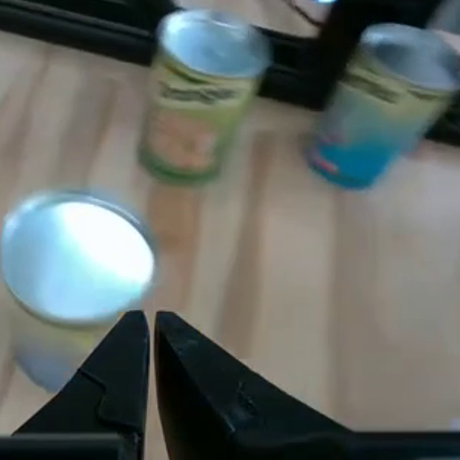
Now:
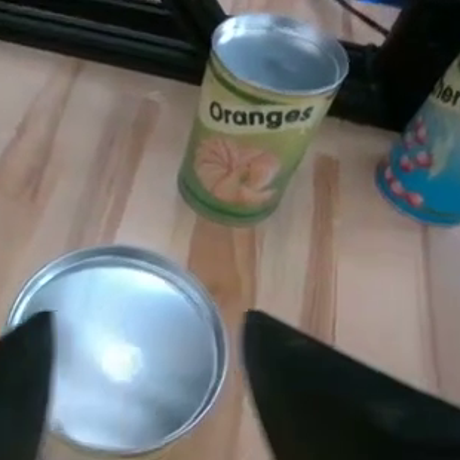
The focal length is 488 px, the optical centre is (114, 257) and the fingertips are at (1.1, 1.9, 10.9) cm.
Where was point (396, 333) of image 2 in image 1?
[308, 274]
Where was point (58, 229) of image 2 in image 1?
[37, 186]
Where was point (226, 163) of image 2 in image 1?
[175, 134]
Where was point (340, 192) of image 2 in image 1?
[272, 162]
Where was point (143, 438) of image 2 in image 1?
[97, 310]
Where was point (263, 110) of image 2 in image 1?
[201, 89]
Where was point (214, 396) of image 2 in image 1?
[150, 289]
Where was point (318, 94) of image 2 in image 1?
[244, 76]
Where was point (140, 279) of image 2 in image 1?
[101, 211]
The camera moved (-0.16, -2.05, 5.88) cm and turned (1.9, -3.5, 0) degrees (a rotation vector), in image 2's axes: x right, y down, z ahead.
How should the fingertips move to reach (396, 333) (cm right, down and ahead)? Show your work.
Match in image 1: (308, 274)
Lens distortion: small
Corrected for the turn = (308, 274) rotated by (-1.9, 3.5, 0) degrees = (344, 291)
Disparity in x = 344 - 396 = -52 px
Pixels from centre = 344 - 114 = 230 px
Depth = (focal length * move right - pixels from centre * move ahead) / disparity = (488 * (-0.16) - 230 * 5.88) / (-52) = (-78.08 - 1352.4) / (-52) = -1430.48 / (-52) = 27.5 cm
Right of the camera: about 16.1 cm
Down from the camera: about 4.3 cm
From the fingertips = (right, down, depth) - fingertips = (16.1, 4.3, 27.5) - (1.1, 1.9, 10.9) = (15.0, 2.4, 16.6) cm
Between the fingers? no
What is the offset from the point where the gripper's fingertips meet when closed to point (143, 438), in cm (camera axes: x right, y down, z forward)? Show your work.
Match in image 1: (97, 310)
Lens distortion: small
Corrected for the turn = (97, 310) rotated by (-1.9, 3.5, 0) degrees = (127, 326)
Disparity in y = 326 - 438 = -112 px
Pixels from centre = 326 - 257 = 69 px
Depth = (focal length * move down - pixels from centre * move ahead) / disparity = (488 * (-2.05) - 69 * 5.88) / (-112) = (-1000.4 - 405.72) / (-112) = -1406.12 / (-112) = 12.6 cm
Right of the camera = (x - centre x) * depth / focal length = (143 - 114) * 12.6 / 488 = 0.7 cm
Down from the camera = (y - centre y) * depth / focal length = (438 - 257) * 12.6 / 488 = 4.7 cm
From the fingertips = (right, down, depth) - fingertips = (0.7, 4.7, 12.6) - (1.1, 1.9, 10.9) = (-0.4, 2.8, 1.7) cm
Between the fingers? no
